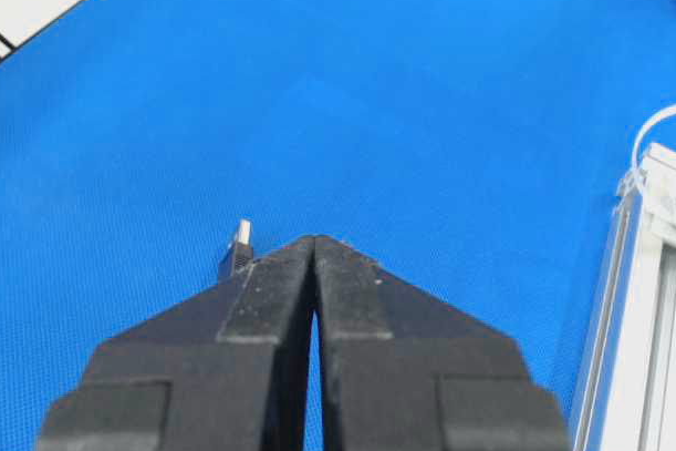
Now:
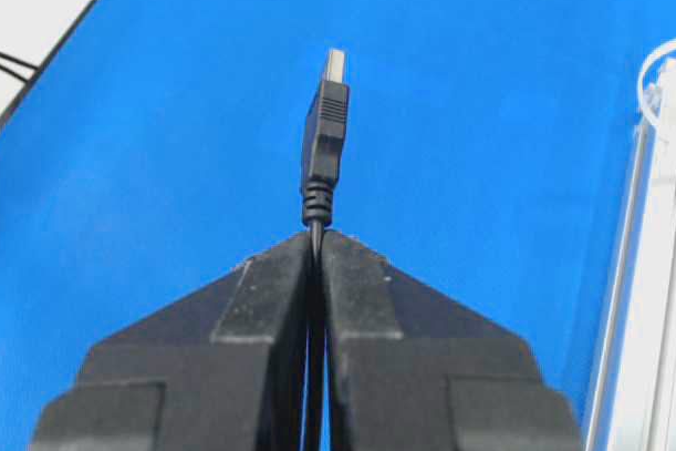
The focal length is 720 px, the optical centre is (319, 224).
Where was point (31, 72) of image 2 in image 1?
[6, 51]
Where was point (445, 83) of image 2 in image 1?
[432, 137]
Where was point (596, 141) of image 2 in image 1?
[576, 215]
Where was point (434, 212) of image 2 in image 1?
[412, 253]
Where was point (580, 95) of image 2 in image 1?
[562, 171]
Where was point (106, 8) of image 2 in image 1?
[99, 7]
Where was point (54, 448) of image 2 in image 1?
on the gripper
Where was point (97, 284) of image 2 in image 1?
[40, 264]
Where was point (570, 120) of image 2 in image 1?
[551, 191]
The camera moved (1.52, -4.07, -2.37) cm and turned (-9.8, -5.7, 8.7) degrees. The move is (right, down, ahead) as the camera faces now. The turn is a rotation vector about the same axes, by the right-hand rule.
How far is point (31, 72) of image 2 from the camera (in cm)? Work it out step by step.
Match in image 1: (6, 51)
Lens distortion: small
With the camera's turn undone = (6, 51) rotated by (9.8, 5.7, -8.7) degrees = (43, -30)
Disparity in y = -30 - 72 = -102 px
Pixels from centre = -30 - 224 = -254 px
Depth = (focal length · move down - pixels from centre · move ahead) / disparity = (720 · (-4.07) - (-254) · (-2.37)) / (-102) = (-2930.4 - 601.98) / (-102) = -3532.38 / (-102) = 34.6 cm
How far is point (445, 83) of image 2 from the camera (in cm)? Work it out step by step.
Match in image 1: (432, 137)
Lens distortion: small
With the camera's turn undone = (432, 137) rotated by (9.8, 5.7, -8.7) degrees = (487, -18)
Disparity in y = -18 - 83 = -101 px
Pixels from centre = -18 - 224 = -242 px
Depth = (focal length · move down - pixels from centre · move ahead) / disparity = (720 · (-4.07) - (-242) · (-2.37)) / (-101) = (-2930.4 - 573.54) / (-101) = -3503.94 / (-101) = 34.7 cm
